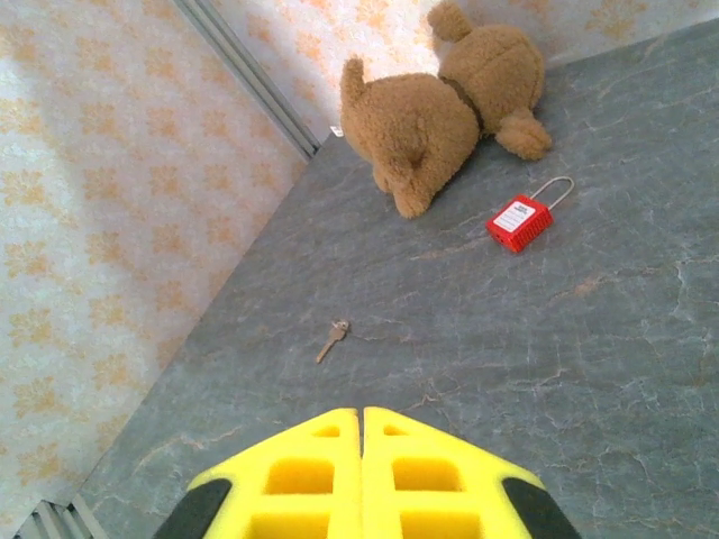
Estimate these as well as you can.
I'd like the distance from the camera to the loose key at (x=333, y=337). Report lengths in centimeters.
I'd estimate 46.5cm.
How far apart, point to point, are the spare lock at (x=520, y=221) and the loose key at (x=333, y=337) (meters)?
I get 0.220m.
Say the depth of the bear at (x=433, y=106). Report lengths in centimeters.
Approximately 46.5cm.
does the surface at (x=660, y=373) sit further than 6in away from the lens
yep
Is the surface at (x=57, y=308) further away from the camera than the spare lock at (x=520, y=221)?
yep
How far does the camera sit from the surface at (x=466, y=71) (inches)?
Roughly 18.8in.
